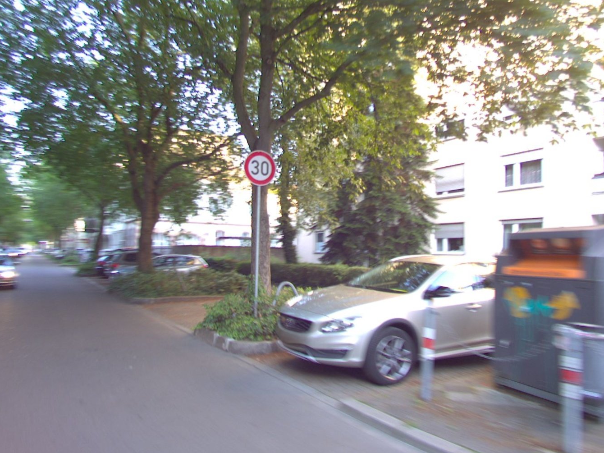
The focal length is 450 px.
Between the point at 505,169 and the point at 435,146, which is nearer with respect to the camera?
the point at 435,146

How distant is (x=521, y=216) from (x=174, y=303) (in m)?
14.5

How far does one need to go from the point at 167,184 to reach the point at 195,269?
3.92m

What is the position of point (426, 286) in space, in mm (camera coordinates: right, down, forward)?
(1936, 912, 7016)

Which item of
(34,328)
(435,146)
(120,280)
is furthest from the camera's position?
(120,280)

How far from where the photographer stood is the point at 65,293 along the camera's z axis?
17.2 meters

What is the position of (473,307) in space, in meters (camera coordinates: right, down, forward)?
(2.25, 1.03, 5.94)

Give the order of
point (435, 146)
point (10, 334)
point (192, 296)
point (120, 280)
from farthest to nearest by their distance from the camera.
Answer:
point (120, 280), point (192, 296), point (435, 146), point (10, 334)

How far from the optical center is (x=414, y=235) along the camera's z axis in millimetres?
19117

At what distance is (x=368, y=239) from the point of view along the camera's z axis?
1960 cm

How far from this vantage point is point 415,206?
794 inches

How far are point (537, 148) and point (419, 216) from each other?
213 inches

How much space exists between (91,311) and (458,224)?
16.8m

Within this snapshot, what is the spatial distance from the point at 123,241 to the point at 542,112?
50635 millimetres

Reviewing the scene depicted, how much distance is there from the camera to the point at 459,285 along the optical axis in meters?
6.57

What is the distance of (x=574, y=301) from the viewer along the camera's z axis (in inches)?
166

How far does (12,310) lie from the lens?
11.5 m

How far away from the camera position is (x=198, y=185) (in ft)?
69.9

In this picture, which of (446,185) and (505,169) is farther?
(446,185)

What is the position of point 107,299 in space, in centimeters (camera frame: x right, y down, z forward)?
(-673, 246, 1531)

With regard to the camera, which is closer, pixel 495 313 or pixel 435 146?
pixel 495 313

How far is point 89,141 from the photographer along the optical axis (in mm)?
16701

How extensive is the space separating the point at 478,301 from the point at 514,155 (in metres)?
15.7
